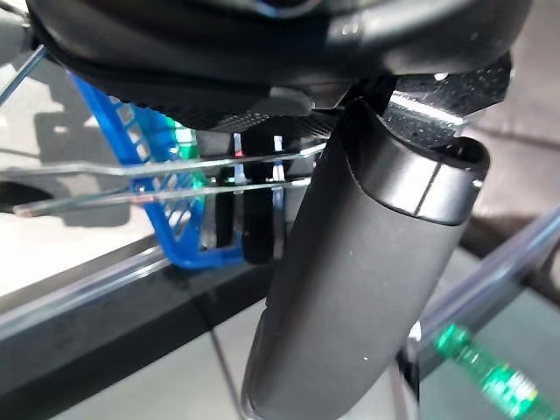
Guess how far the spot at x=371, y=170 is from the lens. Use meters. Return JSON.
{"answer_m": 0.070}
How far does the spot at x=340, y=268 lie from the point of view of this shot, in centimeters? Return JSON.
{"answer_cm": 8.1}
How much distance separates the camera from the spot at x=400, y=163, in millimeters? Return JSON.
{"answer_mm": 67}
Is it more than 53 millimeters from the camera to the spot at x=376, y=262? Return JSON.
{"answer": true}
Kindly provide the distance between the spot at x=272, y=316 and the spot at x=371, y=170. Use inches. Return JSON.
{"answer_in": 2.6}
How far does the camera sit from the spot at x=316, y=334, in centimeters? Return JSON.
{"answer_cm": 9.0}
